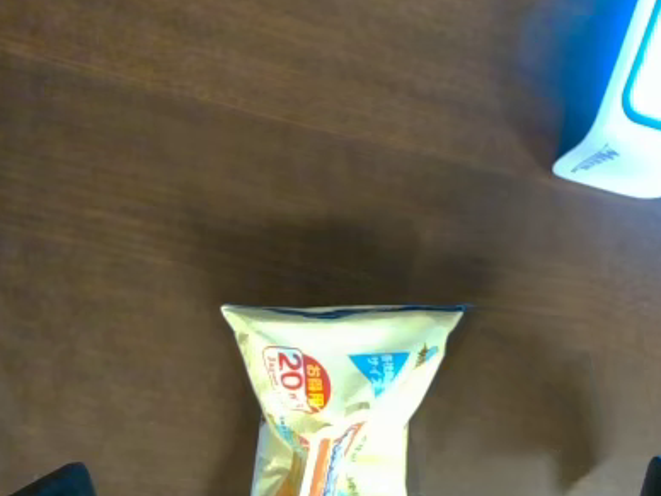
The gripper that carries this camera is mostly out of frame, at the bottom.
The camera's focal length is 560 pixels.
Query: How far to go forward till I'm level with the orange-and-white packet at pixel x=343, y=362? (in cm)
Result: 15.7 centimeters.
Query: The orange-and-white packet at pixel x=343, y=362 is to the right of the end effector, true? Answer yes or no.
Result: No.
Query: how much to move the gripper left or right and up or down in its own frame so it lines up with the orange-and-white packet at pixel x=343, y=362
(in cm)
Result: 1.4 centimeters to the left, then 7.5 centimeters down.
